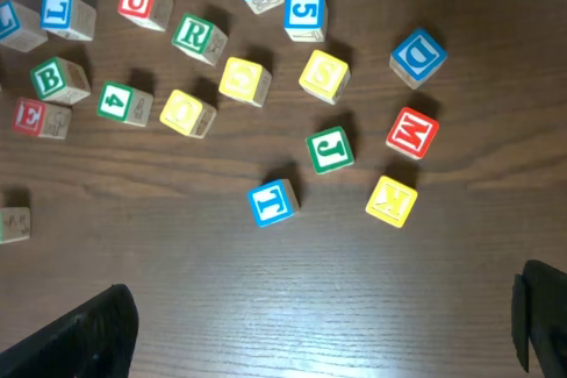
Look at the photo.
Which side of the yellow block at pixel column 394, row 197, left or right from the camera's view, is farther from the blue-lettered cube at pixel column 273, row 201 for a hand to reach in?
=> Right
Which direction, left or right as seen in the image, should the blue-lettered cube at pixel column 273, row 201 be nudged to get it farther from the yellow block at pixel column 394, row 197?
=> Left
